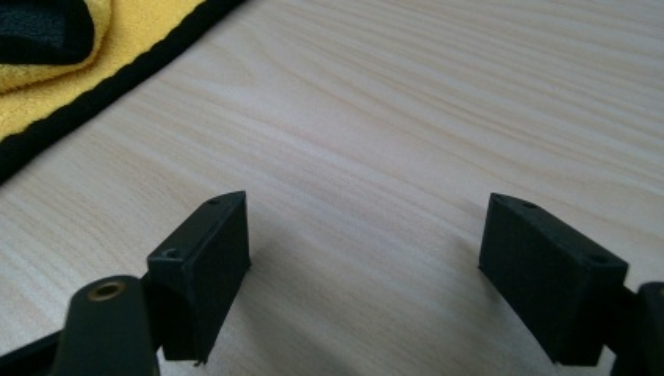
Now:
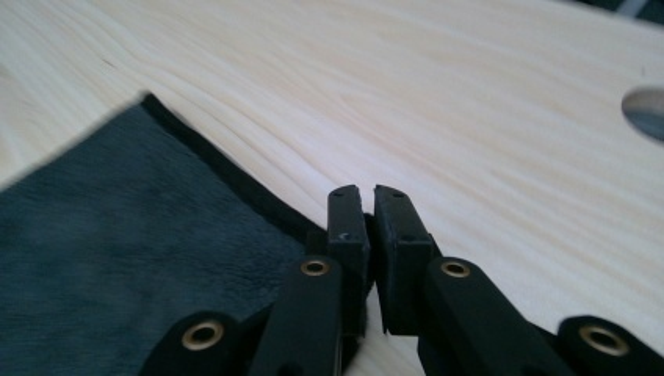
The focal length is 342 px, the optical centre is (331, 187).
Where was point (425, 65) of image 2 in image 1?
out of view
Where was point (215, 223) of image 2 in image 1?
out of view
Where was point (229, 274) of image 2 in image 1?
out of view
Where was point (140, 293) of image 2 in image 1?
out of view
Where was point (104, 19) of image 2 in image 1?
out of view
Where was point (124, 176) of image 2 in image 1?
out of view
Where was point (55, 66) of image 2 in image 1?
out of view
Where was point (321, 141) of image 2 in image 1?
out of view
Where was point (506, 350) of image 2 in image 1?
on the gripper
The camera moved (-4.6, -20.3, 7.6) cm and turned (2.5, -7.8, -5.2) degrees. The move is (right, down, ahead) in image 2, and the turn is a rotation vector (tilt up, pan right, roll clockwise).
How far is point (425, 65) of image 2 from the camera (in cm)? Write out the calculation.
Same point in image 1: out of view, so can't triangulate
Estimated depth ≈ 23.0 cm
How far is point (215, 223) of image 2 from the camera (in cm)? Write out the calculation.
Same point in image 1: out of view, so can't triangulate
Estimated depth ≈ 16.7 cm
